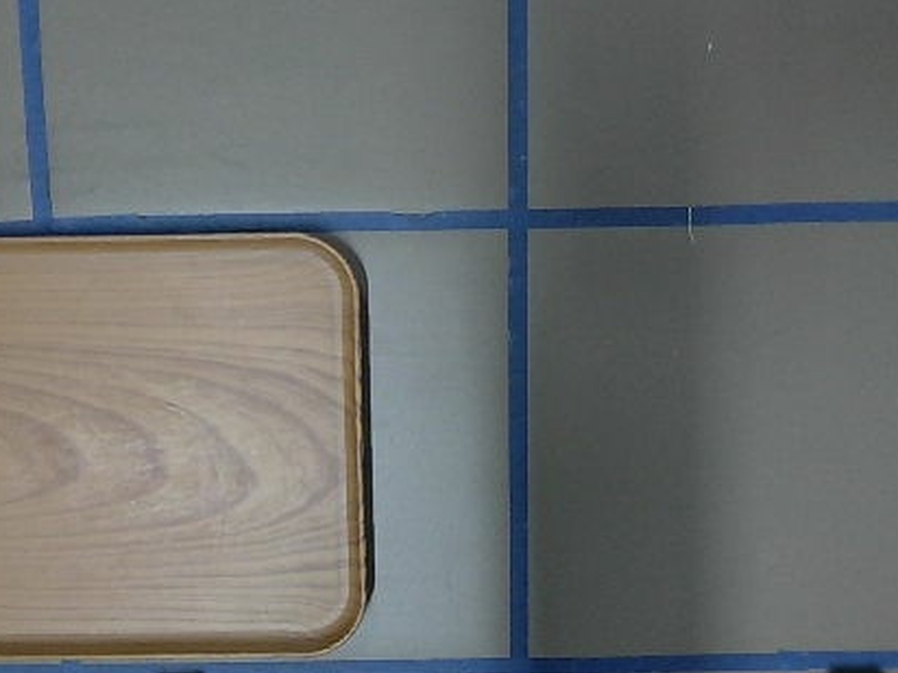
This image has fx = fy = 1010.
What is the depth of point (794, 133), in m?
0.51
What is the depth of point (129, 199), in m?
0.51
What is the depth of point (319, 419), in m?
0.53
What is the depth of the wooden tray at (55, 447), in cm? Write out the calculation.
Real size ≈ 22.3 cm
Edges: (59, 238), (65, 654)
Apparent size = √((65 − 59)² + (654 − 238)²) = 416 px
Distance from the camera = focal length × real size / apparent size = 1010 × 22.3 / 416 = 54.1 cm
